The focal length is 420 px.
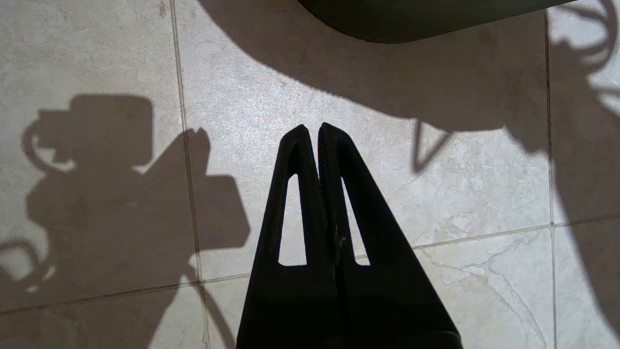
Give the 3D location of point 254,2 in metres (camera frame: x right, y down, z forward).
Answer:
(-0.041, -0.125, 0.299)

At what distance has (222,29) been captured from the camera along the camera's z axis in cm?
29.5

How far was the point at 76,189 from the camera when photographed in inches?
10.90

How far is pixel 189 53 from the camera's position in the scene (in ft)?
0.95

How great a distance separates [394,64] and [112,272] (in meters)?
0.26

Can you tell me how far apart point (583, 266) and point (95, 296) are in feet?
1.36

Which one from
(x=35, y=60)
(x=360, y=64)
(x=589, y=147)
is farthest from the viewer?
(x=589, y=147)

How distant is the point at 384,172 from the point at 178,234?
16.4 centimetres

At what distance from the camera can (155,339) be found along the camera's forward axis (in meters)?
0.30

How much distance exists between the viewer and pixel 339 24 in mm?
301

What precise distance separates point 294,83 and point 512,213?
0.22 meters

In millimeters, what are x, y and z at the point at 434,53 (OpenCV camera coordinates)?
(98, -97, 344)

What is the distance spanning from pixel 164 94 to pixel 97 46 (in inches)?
2.11

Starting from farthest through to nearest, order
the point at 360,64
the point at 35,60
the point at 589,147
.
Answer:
the point at 589,147 → the point at 360,64 → the point at 35,60

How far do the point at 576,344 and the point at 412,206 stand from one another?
0.22 m

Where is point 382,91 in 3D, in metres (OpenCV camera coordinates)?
(0.055, -0.065, 0.334)

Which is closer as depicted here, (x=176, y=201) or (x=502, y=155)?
(x=176, y=201)

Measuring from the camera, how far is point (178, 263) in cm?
30.2

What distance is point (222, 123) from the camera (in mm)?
301

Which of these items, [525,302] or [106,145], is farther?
[525,302]

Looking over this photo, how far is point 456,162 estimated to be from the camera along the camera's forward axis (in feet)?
1.18

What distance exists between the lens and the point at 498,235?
378 mm
